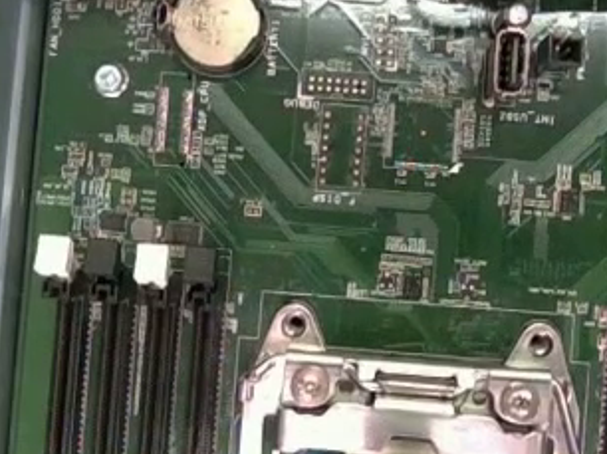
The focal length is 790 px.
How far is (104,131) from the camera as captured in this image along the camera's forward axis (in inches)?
7.26

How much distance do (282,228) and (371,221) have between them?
0.067 ft

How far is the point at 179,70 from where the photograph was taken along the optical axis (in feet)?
0.60

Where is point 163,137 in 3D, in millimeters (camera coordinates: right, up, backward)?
(-32, 21, -183)

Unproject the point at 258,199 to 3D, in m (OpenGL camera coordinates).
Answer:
(-0.010, 0.006, -0.182)

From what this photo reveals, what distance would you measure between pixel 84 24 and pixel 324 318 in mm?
88

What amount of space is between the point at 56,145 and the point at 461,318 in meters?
0.10

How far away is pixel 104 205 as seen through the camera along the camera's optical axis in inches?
7.25

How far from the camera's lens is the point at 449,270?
179 millimetres

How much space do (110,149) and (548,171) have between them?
101 millimetres

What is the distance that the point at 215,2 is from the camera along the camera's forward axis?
0.579 feet

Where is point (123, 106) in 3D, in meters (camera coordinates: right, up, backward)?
(-0.041, 0.028, -0.184)

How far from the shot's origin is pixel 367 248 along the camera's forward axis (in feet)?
0.59

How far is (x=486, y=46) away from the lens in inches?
7.04

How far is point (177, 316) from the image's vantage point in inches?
7.09

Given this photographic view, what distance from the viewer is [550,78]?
17.8 cm

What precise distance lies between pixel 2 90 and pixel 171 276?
5.5 centimetres

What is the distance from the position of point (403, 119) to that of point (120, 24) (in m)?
0.07
